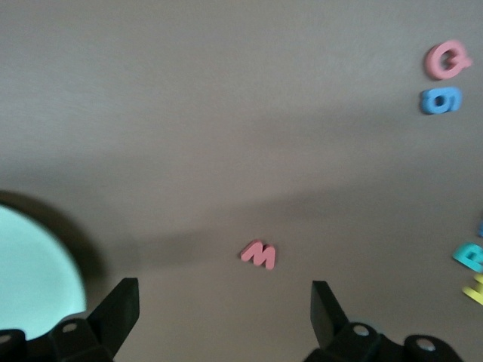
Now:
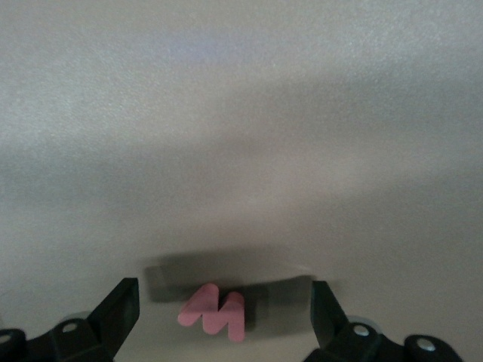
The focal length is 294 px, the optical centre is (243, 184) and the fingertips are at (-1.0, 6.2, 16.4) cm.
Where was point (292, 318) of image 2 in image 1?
[297, 259]
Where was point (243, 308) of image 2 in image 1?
[275, 250]
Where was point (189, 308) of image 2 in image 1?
[247, 251]
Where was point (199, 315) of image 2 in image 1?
[252, 255]
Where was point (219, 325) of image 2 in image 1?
[261, 260]
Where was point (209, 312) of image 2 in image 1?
[257, 253]
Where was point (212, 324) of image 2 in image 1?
[258, 260]
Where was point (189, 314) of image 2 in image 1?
[247, 254]
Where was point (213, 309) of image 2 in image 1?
[259, 252]
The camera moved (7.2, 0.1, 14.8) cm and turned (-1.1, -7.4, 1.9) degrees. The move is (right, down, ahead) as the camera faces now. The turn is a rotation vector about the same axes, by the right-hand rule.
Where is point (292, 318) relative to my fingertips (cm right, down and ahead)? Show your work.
In image 1: (297, 259)
Lens distortion: small
With the camera's turn undone = (297, 259) rotated by (1.1, 7.4, -1.9) degrees = (340, 253)
Disparity in y = 253 - 318 = -65 px
Pixels from centre = 253 - 184 = 69 px
Depth = (focal length · move down - pixels from centre · move ahead) / disparity = (294 · 0.1 - 69 · 14.8) / (-65) = (29.4 - 1021.2) / (-65) = -991.8 / (-65) = 15.3 cm
Right of the camera = (x - centre x) · depth / focal length = (292 - 243) · 15.3 / 294 = 2.6 cm
Down from the camera = (y - centre y) · depth / focal length = (318 - 184) · 15.3 / 294 = 7.0 cm
From the fingertips = (right, down, depth) - fingertips = (2.6, 7.0, 15.3) - (-1.0, 6.2, 16.4) = (3.6, 0.8, -1.1) cm
Is that point where the fingertips would close? maybe
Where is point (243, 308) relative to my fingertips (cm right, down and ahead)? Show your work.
In image 1: (275, 250)
Lens distortion: small
With the camera's turn undone = (275, 250) rotated by (1.1, 7.4, -1.9) degrees = (316, 244)
Disparity in x = 316 - 243 = 73 px
Pixels from centre = 316 - 243 = 73 px
Depth = (focal length · move right - pixels from centre · move ahead) / disparity = (294 · 7.2 - 73 · 14.8) / 73 = (2116.8 - 1080.4) / 73 = 1036.4 / 73 = 14.2 cm
Right of the camera = (x - centre x) · depth / focal length = (243 - 243) · 14.2 / 294 = 0.0 cm
Down from the camera = (y - centre y) · depth / focal length = (308 - 184) · 14.2 / 294 = 6.0 cm
From the fingertips = (right, down, depth) - fingertips = (0.0, 6.0, 14.2) - (-1.0, 6.2, 16.4) = (1.0, -0.2, -2.2) cm
Is that point where the fingertips would close? yes
